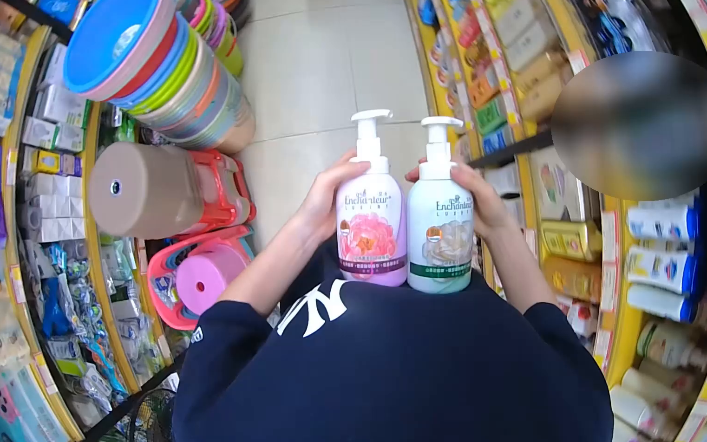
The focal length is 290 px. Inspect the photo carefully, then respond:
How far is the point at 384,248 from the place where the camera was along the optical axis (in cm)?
29.7

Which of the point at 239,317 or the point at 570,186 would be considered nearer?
the point at 239,317

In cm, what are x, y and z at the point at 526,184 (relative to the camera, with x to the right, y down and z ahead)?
(42.4, -8.9, 60.1)

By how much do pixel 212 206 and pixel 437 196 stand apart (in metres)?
0.85

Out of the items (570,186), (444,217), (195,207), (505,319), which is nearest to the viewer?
(505,319)

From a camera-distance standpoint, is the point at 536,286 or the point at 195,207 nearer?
the point at 536,286

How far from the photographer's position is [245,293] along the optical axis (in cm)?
32.2

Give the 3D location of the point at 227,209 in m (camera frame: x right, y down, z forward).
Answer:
(-0.489, -0.042, 1.024)

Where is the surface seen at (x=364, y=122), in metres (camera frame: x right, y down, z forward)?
(0.013, -0.113, 0.315)

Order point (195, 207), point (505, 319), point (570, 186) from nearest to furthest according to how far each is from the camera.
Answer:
point (505, 319), point (570, 186), point (195, 207)

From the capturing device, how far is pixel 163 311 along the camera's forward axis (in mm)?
835

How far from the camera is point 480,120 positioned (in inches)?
31.83

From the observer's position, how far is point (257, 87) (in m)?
1.34

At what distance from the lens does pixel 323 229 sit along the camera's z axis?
325 millimetres

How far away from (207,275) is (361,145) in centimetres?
77.5

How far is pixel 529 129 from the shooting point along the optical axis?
0.56 metres

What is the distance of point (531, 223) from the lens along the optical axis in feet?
1.96

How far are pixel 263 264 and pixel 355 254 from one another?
0.369ft

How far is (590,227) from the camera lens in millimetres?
417

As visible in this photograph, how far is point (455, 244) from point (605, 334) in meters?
0.41

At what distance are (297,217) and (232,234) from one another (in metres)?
0.95

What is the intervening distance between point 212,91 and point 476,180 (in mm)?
874
